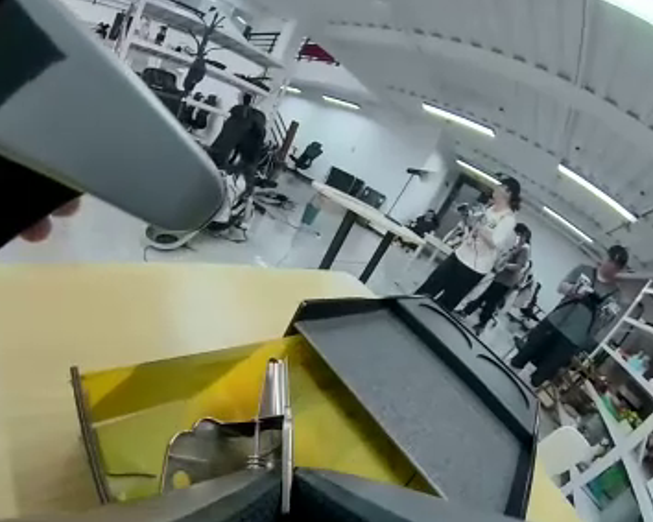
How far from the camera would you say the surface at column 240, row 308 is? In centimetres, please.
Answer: Around 72.7 centimetres.
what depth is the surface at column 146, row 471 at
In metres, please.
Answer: Around 0.259 metres.
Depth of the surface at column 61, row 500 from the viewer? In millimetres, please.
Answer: Around 166 millimetres.
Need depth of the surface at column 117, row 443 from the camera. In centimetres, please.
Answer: Around 26.9 centimetres.
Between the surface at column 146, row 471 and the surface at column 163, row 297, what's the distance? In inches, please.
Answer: Around 17.2 inches.
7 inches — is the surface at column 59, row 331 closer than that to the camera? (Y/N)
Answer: N.
